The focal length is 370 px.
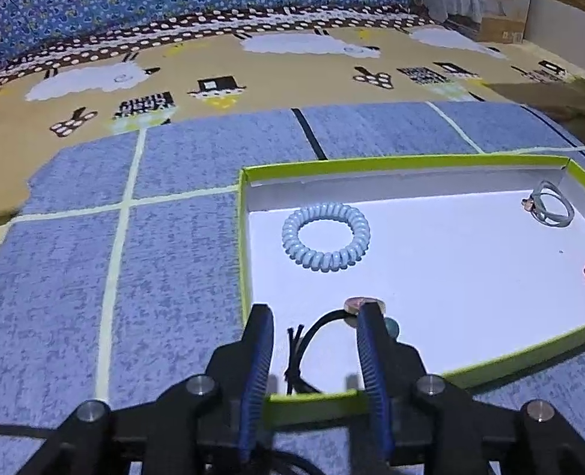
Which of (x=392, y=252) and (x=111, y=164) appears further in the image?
(x=111, y=164)

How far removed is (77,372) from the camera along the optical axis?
0.154 m

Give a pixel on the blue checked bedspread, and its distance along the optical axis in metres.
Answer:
[173, 238], 0.229 metres

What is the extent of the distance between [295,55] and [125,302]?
0.743 meters

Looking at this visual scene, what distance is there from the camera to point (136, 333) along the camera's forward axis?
175 mm

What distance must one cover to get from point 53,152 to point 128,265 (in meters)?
0.360

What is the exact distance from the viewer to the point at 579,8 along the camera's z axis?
1.160 feet

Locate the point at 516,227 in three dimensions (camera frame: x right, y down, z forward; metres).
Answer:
(0.160, -0.005, 0.231)

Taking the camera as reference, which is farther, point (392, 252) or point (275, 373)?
point (392, 252)

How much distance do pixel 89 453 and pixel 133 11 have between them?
4.402 ft

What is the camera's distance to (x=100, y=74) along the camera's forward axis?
0.720 m

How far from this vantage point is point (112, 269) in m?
0.207

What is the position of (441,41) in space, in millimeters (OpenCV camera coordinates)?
(463, -614, 972)

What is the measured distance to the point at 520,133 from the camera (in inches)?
13.58

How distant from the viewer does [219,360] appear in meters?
0.094

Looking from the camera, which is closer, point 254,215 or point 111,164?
point 254,215

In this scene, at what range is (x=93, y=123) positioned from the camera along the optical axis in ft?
1.656

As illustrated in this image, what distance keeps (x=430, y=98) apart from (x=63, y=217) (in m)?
0.581
